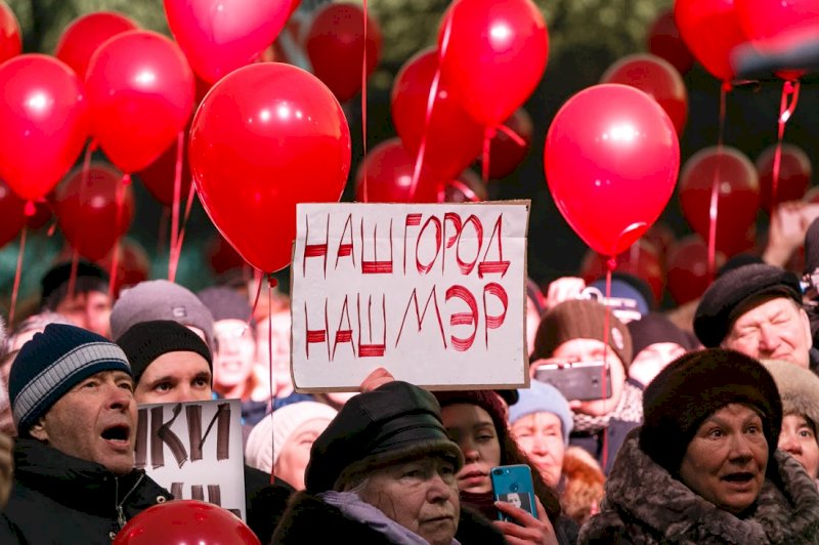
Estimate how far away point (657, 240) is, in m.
18.571
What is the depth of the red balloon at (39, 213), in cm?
1580.6
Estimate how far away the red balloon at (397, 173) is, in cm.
1382.7
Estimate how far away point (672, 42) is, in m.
16.622
